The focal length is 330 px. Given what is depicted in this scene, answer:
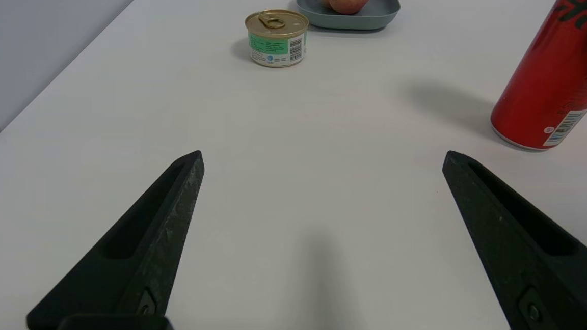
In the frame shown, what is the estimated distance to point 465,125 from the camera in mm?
282

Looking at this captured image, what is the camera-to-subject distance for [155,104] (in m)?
0.30

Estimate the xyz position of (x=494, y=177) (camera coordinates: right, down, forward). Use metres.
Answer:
(0.064, 0.004, 0.103)

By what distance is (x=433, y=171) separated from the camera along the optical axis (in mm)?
243

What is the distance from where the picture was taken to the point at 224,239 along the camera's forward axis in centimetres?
20.1

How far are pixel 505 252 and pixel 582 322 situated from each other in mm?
25

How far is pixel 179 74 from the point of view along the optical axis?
0.34 meters

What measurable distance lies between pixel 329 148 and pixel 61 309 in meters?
0.21

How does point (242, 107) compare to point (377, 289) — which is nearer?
point (377, 289)

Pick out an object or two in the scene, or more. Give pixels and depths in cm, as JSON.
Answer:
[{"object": "small tin", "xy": [277, 37], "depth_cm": 32.3}, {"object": "red can", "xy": [562, 70], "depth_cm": 21.9}]

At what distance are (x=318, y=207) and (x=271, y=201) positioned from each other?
3.2 centimetres

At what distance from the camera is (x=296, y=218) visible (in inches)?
8.35

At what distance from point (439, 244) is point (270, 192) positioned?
11.3 cm

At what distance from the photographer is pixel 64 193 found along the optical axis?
22.5cm

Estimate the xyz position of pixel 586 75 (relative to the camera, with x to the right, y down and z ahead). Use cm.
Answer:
(19.3, -5.9, 21.4)

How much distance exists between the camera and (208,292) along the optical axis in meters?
0.18

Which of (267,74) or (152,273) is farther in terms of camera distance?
(267,74)

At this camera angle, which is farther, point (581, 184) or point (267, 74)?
point (267, 74)
